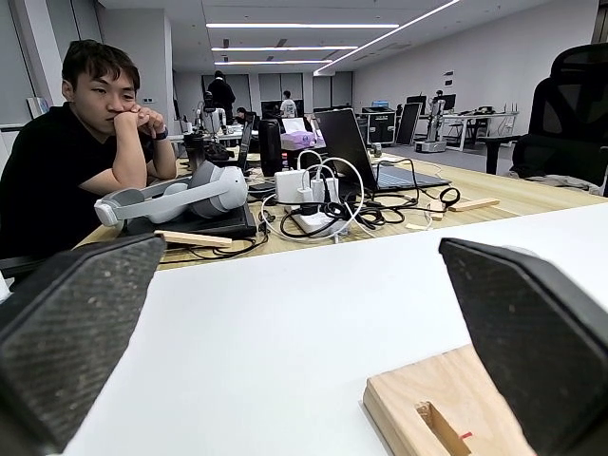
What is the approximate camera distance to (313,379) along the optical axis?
0.859 ft

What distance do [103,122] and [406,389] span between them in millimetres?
1049

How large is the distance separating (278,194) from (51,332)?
62.2cm

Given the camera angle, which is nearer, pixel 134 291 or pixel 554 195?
pixel 134 291

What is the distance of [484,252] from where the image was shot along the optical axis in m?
0.072

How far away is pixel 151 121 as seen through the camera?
0.926m

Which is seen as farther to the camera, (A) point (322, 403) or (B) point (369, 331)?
(B) point (369, 331)

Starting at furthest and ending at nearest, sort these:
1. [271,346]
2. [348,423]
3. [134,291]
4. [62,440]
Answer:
[271,346] > [348,423] > [134,291] > [62,440]

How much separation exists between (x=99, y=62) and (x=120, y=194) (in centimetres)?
47.7

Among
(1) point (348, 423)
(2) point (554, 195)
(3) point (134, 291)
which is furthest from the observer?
(2) point (554, 195)

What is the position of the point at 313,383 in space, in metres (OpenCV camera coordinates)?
(0.011, 0.133, 0.259)

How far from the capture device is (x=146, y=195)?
701 mm

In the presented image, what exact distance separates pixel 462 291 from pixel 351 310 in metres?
0.283

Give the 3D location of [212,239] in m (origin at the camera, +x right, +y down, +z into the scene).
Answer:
(-0.170, 0.008, 0.544)

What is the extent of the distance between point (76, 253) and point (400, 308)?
346 millimetres

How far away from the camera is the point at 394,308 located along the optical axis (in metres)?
0.353

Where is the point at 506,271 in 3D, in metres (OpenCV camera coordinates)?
(0.045, 0.008, 0.063)

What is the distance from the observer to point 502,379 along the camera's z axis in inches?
2.58

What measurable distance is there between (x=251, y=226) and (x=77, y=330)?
1.766ft

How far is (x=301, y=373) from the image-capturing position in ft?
0.880

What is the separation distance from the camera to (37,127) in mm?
834

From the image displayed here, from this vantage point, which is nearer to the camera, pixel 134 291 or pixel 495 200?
pixel 134 291

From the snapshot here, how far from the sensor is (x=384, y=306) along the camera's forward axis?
0.358 metres
